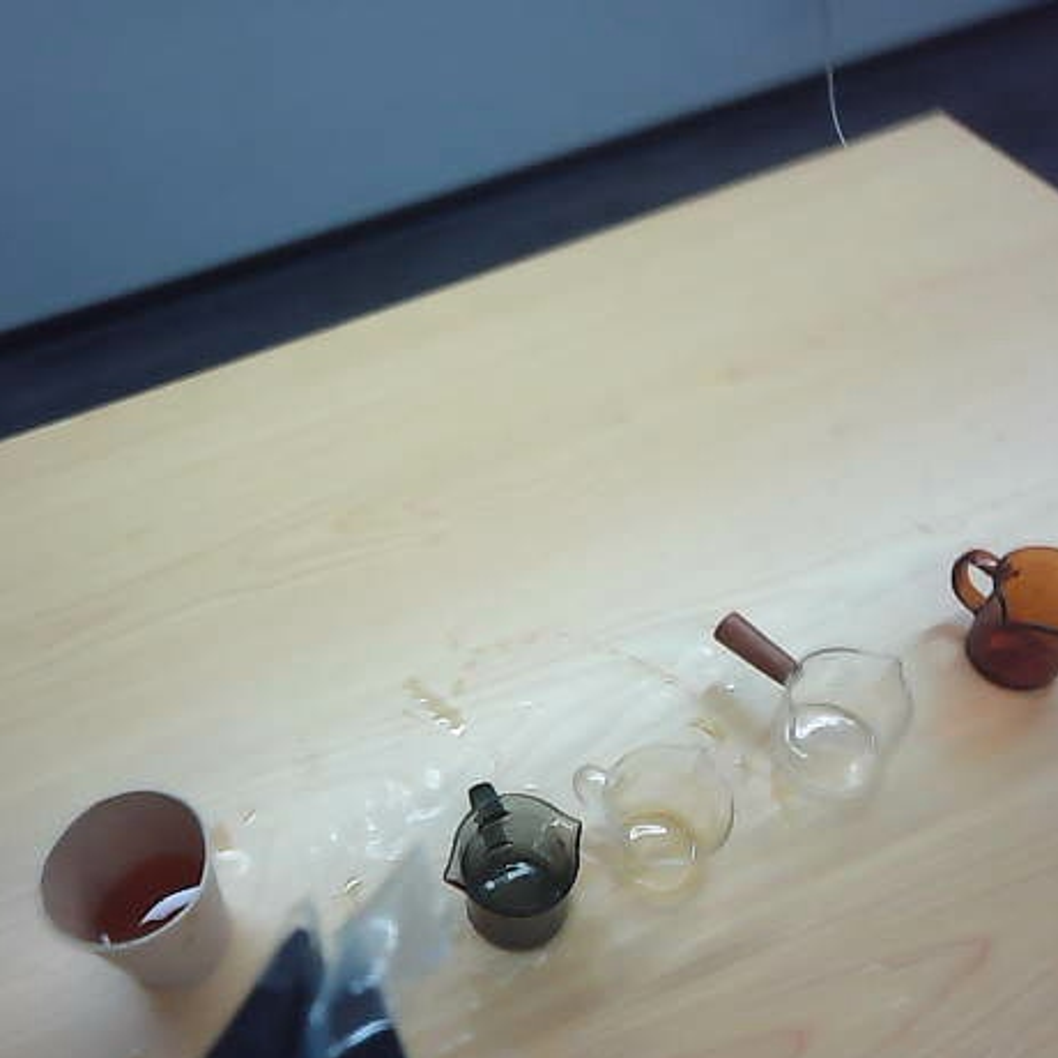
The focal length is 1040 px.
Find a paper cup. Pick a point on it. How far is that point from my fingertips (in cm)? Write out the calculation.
Where the fingertips would meet: pixel (320, 973), depth ≈ 9.5 cm
Paper cup: pixel (139, 829), depth ≈ 50.3 cm
Ahead = object depth - fingertip depth = 50.3 - 9.5 = 40.8 cm
Right of the fingertips ≈ -12.7 cm
Down from the fingertips ≈ 9.4 cm
Total distance = sqrt(ahead^2 + right^2 + down^2) = sqrt(40.8^2 + (-12.7)^2 + 9.4^2) = 43.8 cm
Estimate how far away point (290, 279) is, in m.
2.10
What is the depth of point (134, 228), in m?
1.78
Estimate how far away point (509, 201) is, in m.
2.21
